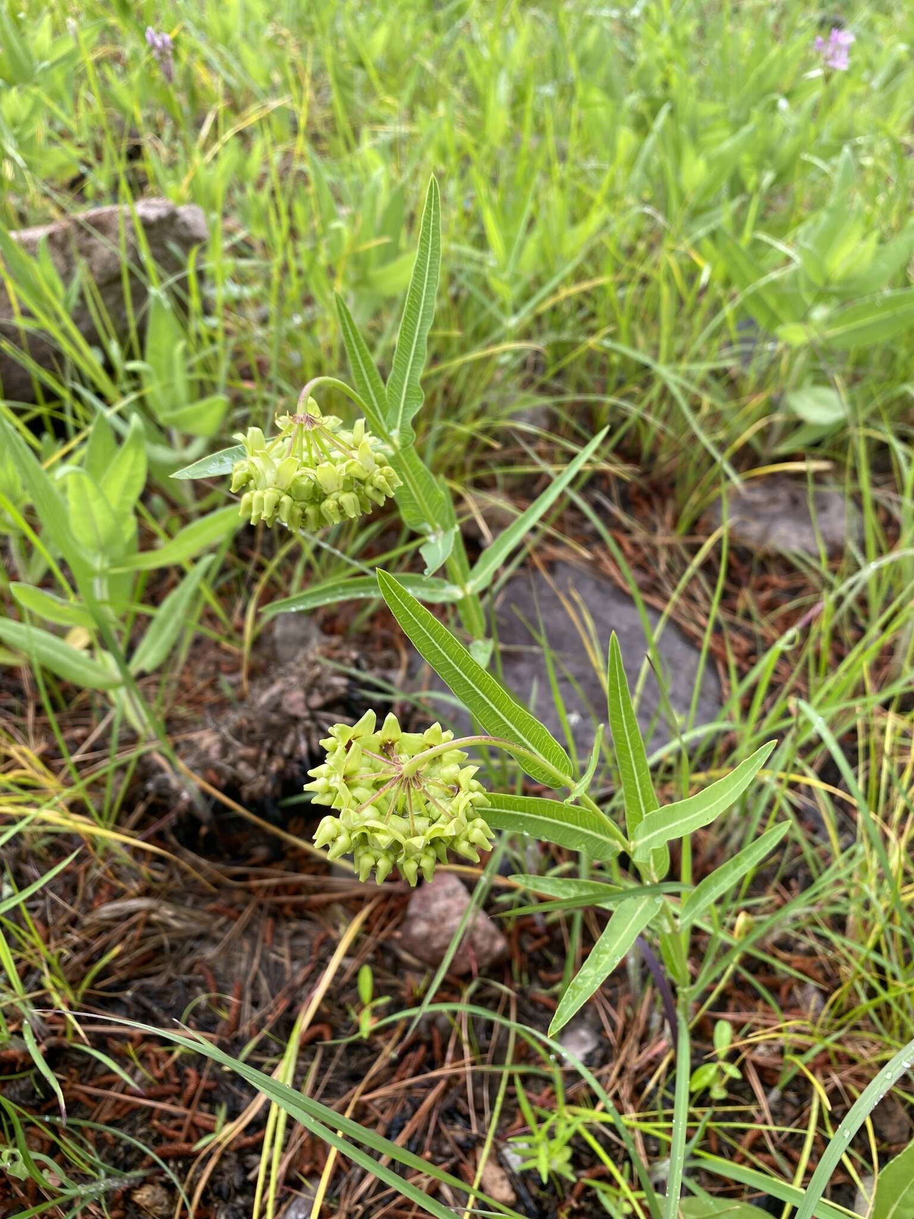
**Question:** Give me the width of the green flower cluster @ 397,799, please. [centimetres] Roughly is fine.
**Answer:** 5

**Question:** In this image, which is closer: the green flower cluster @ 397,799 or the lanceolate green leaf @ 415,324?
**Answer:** green flower cluster

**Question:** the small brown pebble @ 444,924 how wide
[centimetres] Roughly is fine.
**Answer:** 4

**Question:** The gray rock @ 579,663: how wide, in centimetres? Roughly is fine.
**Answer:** 12

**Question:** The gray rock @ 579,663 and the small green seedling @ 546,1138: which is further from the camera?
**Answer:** gray rock

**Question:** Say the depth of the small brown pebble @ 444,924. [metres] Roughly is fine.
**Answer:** 0.46

